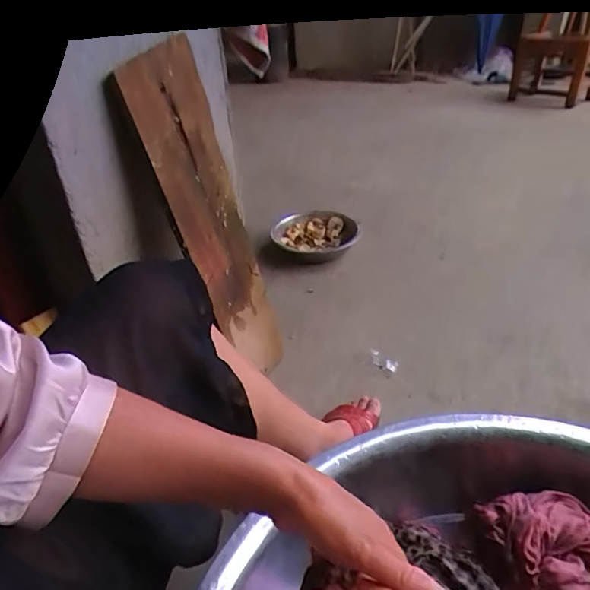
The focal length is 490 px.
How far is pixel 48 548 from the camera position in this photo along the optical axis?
36.9cm

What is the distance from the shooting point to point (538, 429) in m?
0.611

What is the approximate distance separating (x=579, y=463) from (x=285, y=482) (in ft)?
1.384

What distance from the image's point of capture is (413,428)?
2.026 feet

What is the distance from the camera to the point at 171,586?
0.594 m

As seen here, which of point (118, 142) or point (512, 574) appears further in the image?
point (118, 142)

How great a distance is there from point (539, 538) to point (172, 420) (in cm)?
43.9

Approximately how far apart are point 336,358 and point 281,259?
477 mm

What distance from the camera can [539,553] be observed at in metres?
0.545

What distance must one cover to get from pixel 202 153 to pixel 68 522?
0.639 m

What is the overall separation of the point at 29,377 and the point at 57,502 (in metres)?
0.089

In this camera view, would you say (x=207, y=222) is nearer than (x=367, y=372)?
Yes

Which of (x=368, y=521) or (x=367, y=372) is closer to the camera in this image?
(x=368, y=521)

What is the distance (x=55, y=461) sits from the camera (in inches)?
12.97

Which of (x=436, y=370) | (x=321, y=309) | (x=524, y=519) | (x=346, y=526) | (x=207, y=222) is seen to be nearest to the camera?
(x=346, y=526)

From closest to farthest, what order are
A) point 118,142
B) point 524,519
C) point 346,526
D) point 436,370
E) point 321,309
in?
point 346,526
point 524,519
point 118,142
point 436,370
point 321,309

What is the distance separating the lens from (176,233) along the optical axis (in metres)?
0.834

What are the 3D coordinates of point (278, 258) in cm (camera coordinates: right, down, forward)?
(-4.8, -10.6, 145.1)

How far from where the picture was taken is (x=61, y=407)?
33.1 centimetres

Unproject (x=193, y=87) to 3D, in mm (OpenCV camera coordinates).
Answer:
(-172, -352, 836)

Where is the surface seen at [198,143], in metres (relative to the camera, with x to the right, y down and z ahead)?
(-0.166, -0.260, 0.849)

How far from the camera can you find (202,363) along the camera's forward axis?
501 millimetres

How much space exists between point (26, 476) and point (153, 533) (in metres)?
0.170
